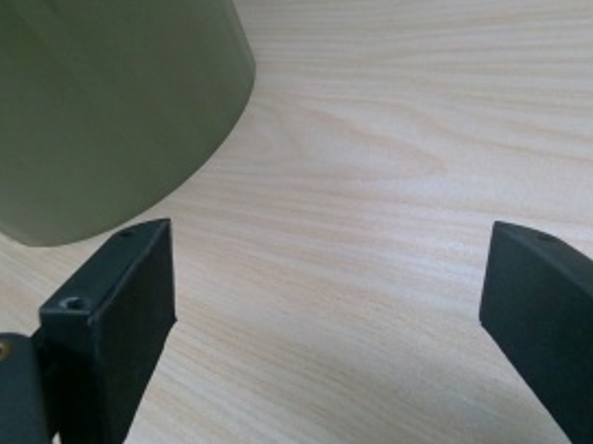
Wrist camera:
Give me the depth of the pot at (38, 73). ~14.5 centimetres
How far does pixel (495, 361) lie from the point of view of this shot? ~12.2 centimetres
i need the depth for pixel (434, 51) ~20.2 centimetres
In this image, is pixel (478, 333) over 9 centimetres away from the camera? Reply YES or NO. YES
Work out how far pixel (88, 386) is from the camera's viewpoint. ~6.6 centimetres
